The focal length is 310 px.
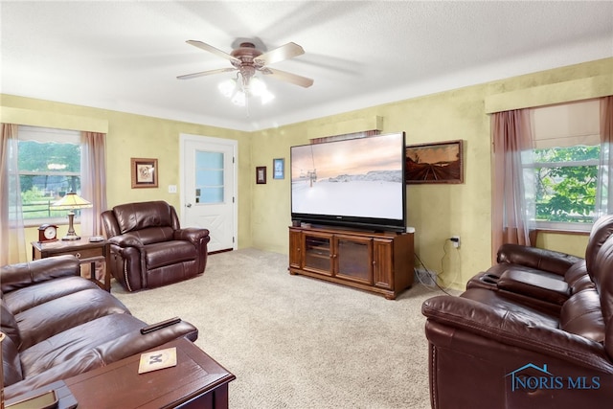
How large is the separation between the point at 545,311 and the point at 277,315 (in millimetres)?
2052

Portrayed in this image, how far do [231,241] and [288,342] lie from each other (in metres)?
3.70

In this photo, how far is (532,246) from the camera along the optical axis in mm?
2963

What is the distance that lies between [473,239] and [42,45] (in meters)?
4.55

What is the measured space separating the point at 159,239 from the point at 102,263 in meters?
0.70

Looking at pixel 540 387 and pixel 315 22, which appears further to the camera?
pixel 315 22

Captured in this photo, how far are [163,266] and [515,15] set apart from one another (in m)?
4.20

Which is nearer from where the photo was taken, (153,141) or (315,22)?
(315,22)

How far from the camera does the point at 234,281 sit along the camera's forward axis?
3.98 metres

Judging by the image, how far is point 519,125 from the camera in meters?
3.04

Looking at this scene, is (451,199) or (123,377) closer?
(123,377)

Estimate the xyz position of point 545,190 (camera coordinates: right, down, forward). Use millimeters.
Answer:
(2351, -141, 3045)

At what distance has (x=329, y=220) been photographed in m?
4.08

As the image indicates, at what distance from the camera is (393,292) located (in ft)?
10.8

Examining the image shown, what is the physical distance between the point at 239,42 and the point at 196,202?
11.1 feet

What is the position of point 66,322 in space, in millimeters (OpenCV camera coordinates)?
(-1376, 676, 1775)

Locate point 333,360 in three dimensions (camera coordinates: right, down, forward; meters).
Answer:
(0.19, 1.09, 2.16)

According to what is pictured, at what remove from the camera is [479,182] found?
133 inches

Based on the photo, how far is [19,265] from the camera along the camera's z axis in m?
2.36

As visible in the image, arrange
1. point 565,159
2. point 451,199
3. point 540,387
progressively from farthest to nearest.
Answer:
point 451,199 → point 565,159 → point 540,387

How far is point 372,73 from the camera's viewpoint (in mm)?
3387

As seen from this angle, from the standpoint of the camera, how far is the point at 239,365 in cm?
211

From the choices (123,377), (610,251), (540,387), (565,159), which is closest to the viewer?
(123,377)
